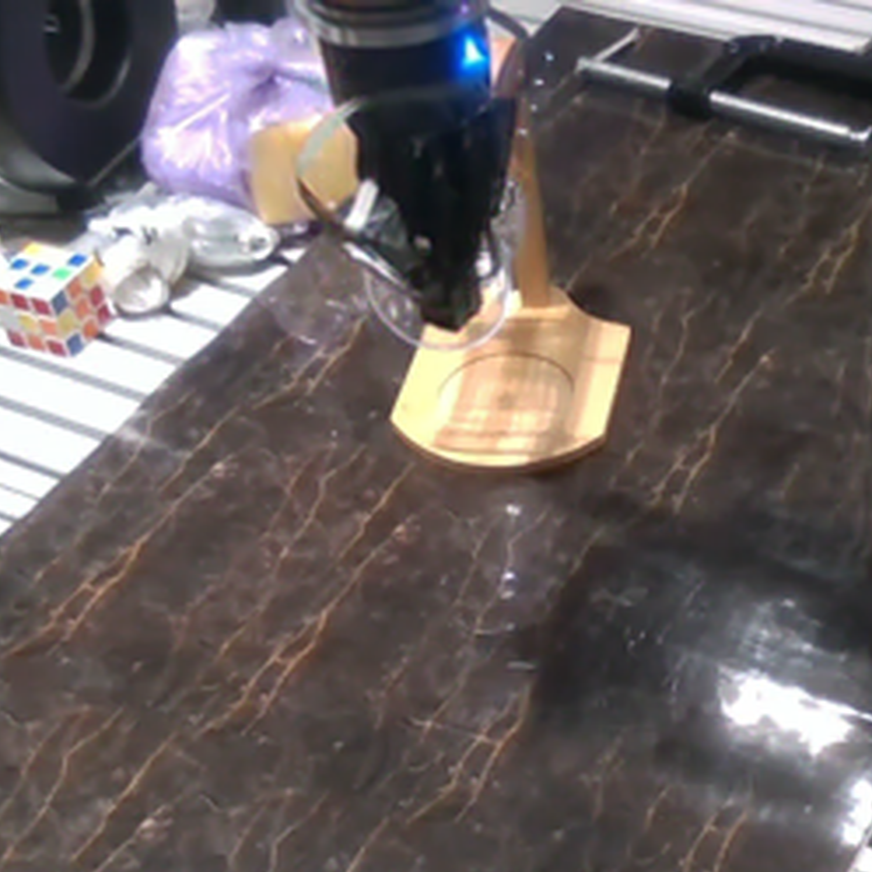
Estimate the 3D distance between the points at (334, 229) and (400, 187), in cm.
3.6
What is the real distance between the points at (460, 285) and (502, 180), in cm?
5.8
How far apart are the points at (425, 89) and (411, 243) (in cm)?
10.6
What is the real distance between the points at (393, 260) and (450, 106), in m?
0.08
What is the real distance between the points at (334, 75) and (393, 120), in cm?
3.4
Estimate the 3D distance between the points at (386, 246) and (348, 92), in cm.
7.0
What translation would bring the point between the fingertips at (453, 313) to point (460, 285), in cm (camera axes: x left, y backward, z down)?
-0.5, 1.0, -1.3
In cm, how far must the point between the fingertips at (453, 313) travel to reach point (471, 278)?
2.5
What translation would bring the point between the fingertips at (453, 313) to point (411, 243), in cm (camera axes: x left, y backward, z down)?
1.5, 4.3, -2.6
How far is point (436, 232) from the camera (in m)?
0.78
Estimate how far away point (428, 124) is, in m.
0.72
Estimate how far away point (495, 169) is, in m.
0.81
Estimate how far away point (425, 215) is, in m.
0.77
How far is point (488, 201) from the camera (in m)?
0.81
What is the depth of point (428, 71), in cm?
70.0
